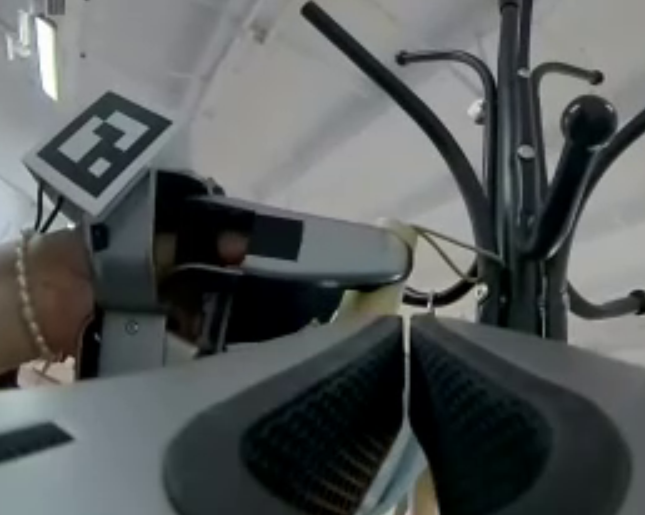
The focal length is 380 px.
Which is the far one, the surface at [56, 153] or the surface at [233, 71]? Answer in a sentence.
Between the surface at [56, 153] and the surface at [233, 71], the more distant from the lens is the surface at [233, 71].

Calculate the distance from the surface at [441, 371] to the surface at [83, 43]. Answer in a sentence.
distance from the surface at [441, 371] to the surface at [83, 43] is roughly 172.7 inches

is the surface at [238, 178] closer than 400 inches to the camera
yep

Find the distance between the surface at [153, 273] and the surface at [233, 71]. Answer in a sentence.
A straight line from the surface at [153, 273] to the surface at [233, 71] would be 129.0 inches long.

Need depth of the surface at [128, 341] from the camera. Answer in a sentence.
In this image, the depth of the surface at [128, 341] is roughly 6.5 inches.

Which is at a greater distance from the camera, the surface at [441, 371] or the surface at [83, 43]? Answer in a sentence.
Between the surface at [83, 43] and the surface at [441, 371], the one that lies farther from the camera is the surface at [83, 43].

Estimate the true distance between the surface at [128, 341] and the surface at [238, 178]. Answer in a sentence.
Taking depth into account, the surface at [128, 341] and the surface at [238, 178] are 188.3 inches apart.

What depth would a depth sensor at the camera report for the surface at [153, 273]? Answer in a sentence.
The surface at [153, 273] lies at roughly 6.1 inches from the camera.

